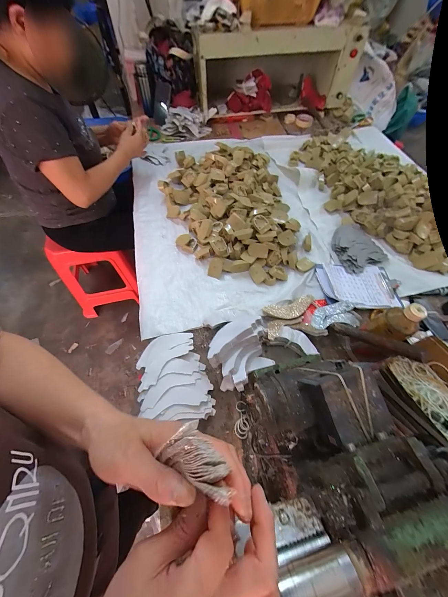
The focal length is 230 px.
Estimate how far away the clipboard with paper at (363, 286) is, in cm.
64.6
